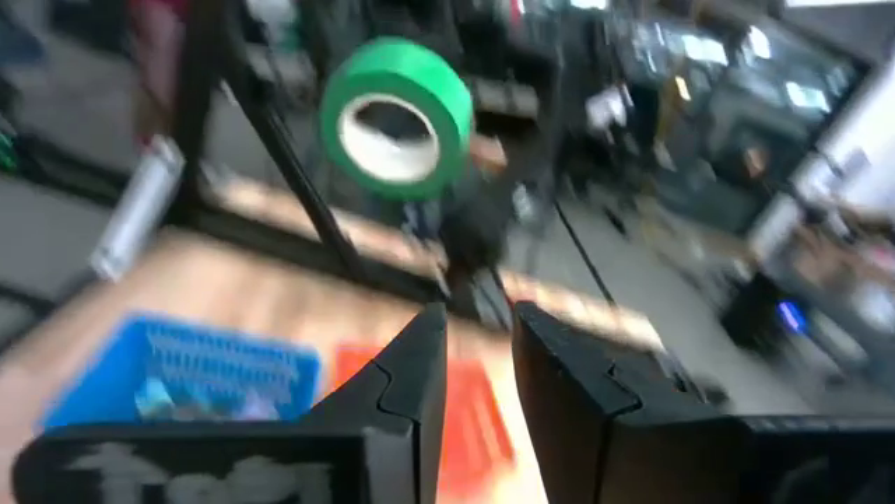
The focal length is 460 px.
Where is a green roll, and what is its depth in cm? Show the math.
Location: (396, 74)
Edges: (341, 66), (457, 175)
Span in pixels = √((457 - 341)² + (175 - 66)²) = 159 px
Actual span ≈ 6.5 cm
Distance = focal length · actual span / span in pixels = 460 · 6.5 / 159 = 18.8 cm
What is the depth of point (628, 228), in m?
4.453
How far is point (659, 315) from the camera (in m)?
2.974
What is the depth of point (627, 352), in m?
0.676
